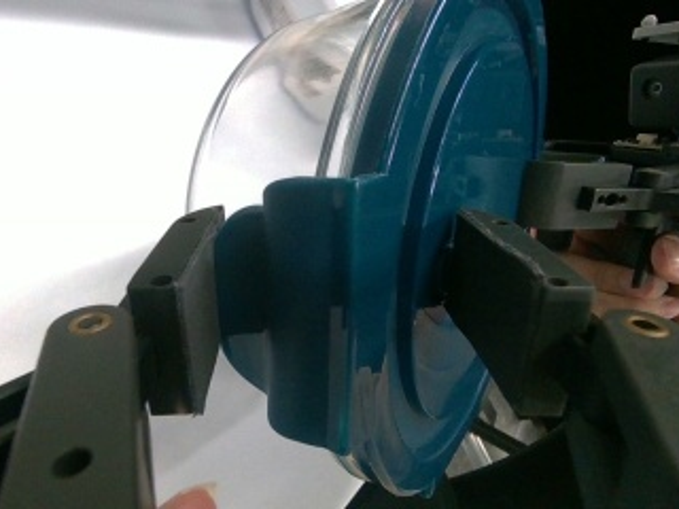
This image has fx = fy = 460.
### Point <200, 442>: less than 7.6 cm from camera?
no

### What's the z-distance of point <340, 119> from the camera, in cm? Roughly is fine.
9 cm

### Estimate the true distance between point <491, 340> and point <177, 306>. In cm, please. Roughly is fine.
6 cm

